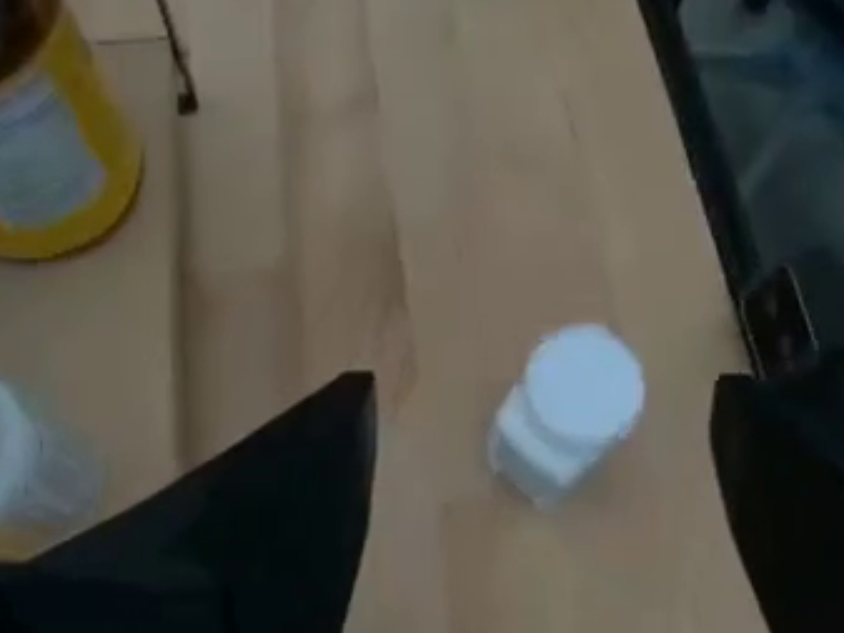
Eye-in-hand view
[request] need width of the white cap at column 582, row 379
[reply] Roughly 4.0 cm
[request] From the camera, how far is the white cap at column 582, row 379?
[reply] Roughly 26.7 cm
